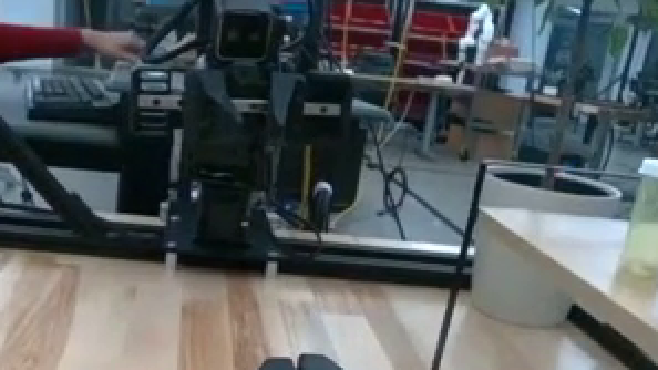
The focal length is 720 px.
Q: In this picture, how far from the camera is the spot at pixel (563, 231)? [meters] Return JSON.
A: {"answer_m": 0.522}
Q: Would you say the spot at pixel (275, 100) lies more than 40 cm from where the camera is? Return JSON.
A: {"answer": true}
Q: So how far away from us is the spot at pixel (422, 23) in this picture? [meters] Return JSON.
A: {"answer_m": 4.231}
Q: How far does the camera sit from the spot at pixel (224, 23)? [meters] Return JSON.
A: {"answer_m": 0.601}
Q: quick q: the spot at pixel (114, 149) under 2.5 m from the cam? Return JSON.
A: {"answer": true}
